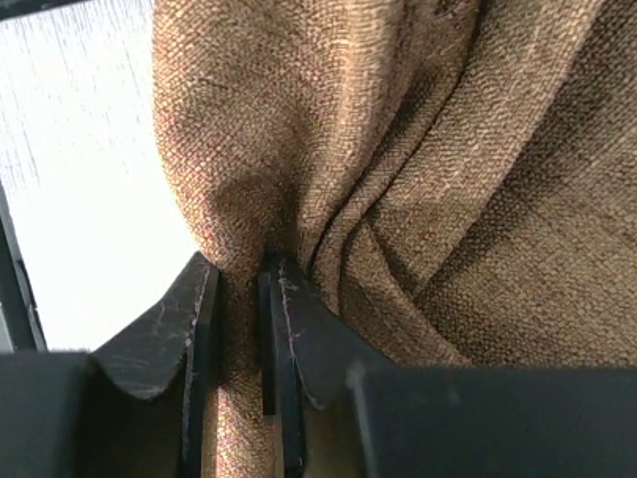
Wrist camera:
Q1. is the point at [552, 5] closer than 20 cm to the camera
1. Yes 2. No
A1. 1

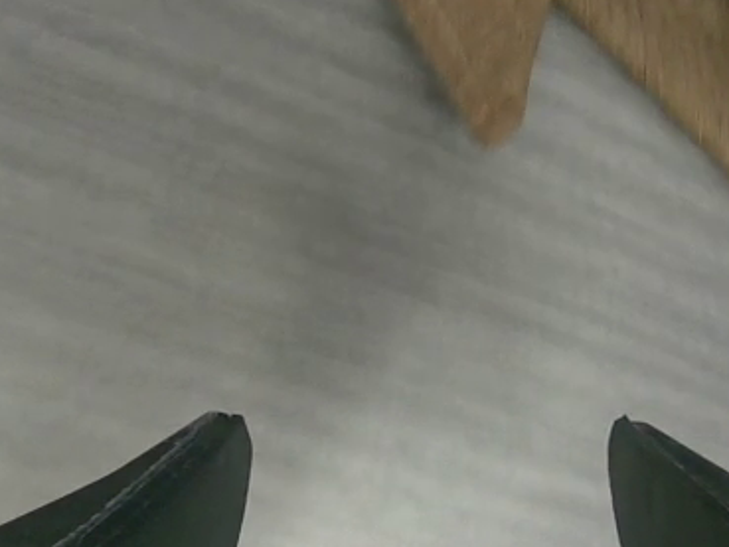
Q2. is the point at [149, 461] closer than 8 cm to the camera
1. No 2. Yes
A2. 1

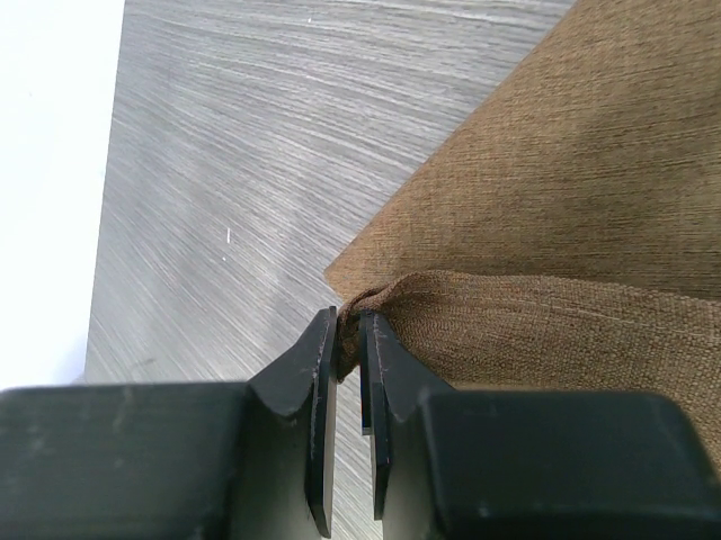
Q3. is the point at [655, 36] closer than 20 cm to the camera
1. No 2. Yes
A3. 2

